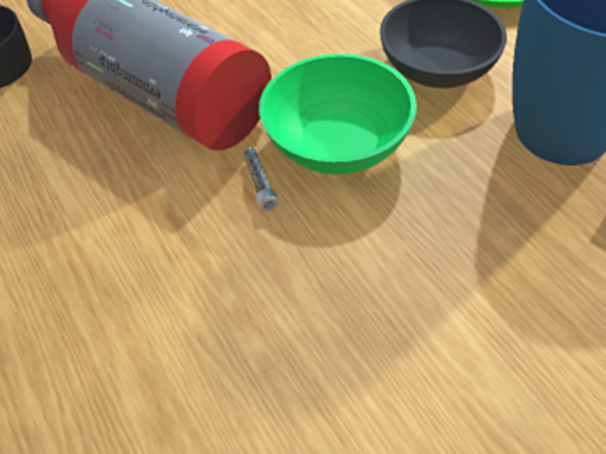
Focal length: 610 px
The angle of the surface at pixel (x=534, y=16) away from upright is 0 degrees.
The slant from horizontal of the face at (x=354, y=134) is 0 degrees.
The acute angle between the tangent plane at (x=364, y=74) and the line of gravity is 21 degrees.
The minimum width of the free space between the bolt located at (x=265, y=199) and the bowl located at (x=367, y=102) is 1.4 cm.
